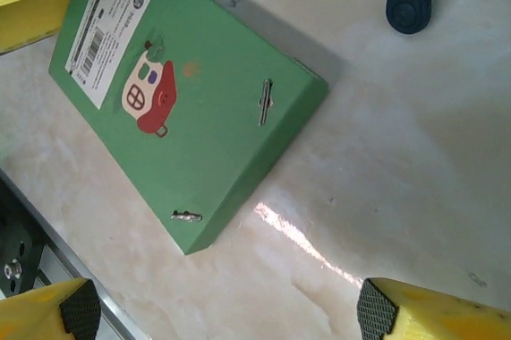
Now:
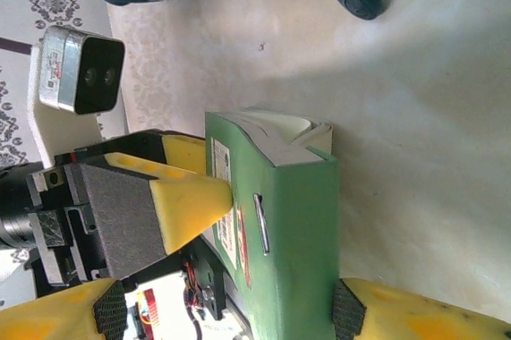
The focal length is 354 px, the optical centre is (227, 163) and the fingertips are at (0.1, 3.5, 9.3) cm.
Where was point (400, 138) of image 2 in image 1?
[384, 153]
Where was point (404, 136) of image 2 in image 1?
[388, 152]
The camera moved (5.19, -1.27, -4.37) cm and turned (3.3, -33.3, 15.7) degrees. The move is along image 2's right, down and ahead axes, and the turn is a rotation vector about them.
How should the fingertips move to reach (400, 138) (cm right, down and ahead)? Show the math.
Match in image 1: (384, 153)
Lens distortion: small
Without the rotation = (384, 153) rotated by (-3.3, 33.3, -15.7) degrees = (755, 63)
Shift in x = 755 - 400 = 355 px
Pixels from centre = 755 - 227 = 528 px
Depth = (focal length * move right - pixels from centre * move ahead) / shift = (354 * 5.19 - 528 * (-4.37)) / 355 = (1837.26 - (-2307.36)) / 355 = 4144.62 / 355 = 11.7 cm
Right of the camera = (x - centre x) * depth / focal length = (400 - 227) * 11.7 / 354 = 5.7 cm
Down from the camera = (y - centre y) * depth / focal length = (138 - 163) * 11.7 / 354 = -0.8 cm
From the fingertips = (right, down, depth) - fingertips = (5.7, -0.8, 11.7) - (0.1, 3.5, 9.3) = (5.6, -4.3, 2.4) cm
If I closed now, would that point be between the fingertips? no
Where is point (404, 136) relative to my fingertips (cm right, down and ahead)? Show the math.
Match in image 1: (388, 152)
Lens distortion: small
Without the rotation = (388, 152) rotated by (-3.3, 33.3, -15.7) degrees = (765, 58)
Shift in x = 765 - 404 = 361 px
Pixels from centre = 765 - 227 = 538 px
Depth = (focal length * move right - pixels from centre * move ahead) / shift = (354 * 5.19 - 538 * (-4.37)) / 361 = (1837.26 - (-2351.06)) / 361 = 4188.32 / 361 = 11.6 cm
Right of the camera = (x - centre x) * depth / focal length = (404 - 227) * 11.6 / 354 = 5.8 cm
Down from the camera = (y - centre y) * depth / focal length = (136 - 163) * 11.6 / 354 = -0.9 cm
From the fingertips = (right, down, depth) - fingertips = (5.8, -0.9, 11.6) - (0.1, 3.5, 9.3) = (5.7, -4.4, 2.3) cm
If I closed now, would that point be between the fingertips? no
